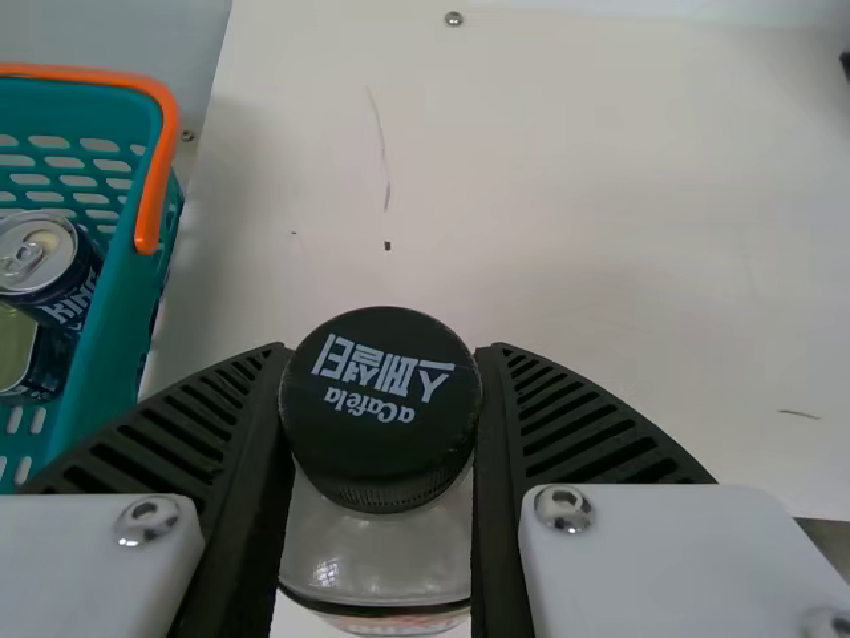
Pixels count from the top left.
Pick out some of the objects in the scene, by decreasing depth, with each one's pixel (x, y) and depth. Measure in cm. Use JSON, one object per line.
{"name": "dark blue can", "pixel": [35, 359], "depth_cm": 37.3}
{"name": "teal plastic basket", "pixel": [81, 153], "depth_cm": 35.0}
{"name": "dark blue can", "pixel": [51, 269], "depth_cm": 28.7}

